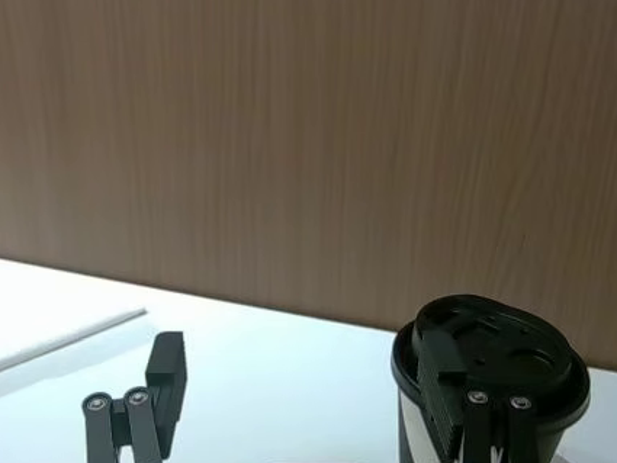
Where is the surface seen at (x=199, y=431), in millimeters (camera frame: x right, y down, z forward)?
(-70, 128, 360)

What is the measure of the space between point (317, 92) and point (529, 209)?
17.4cm

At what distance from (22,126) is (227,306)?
24.7 cm

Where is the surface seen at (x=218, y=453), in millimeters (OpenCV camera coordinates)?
(-55, 135, 343)

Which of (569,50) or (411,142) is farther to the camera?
(411,142)

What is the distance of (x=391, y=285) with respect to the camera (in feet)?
1.53

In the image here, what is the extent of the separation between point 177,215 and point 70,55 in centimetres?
16.0

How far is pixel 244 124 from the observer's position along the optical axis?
0.44 metres

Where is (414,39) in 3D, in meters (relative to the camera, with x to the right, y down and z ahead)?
(0.071, -0.130, 0.391)

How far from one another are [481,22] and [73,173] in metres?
0.36

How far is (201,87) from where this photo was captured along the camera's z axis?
442 millimetres

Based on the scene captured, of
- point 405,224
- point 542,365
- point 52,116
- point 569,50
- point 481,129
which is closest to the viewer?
point 542,365

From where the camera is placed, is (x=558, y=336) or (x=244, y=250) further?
(x=244, y=250)

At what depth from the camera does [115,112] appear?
0.47 meters

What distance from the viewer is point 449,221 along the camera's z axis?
435 mm

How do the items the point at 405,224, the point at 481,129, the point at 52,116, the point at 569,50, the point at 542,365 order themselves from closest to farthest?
the point at 542,365 < the point at 569,50 < the point at 481,129 < the point at 405,224 < the point at 52,116

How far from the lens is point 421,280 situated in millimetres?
460

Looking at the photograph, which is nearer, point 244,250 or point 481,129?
point 481,129

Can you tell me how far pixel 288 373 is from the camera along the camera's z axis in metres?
0.42

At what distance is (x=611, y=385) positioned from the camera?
1.416 feet

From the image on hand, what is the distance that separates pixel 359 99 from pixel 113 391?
0.27m

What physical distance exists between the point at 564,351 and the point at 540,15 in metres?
0.22

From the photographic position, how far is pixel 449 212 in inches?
17.04
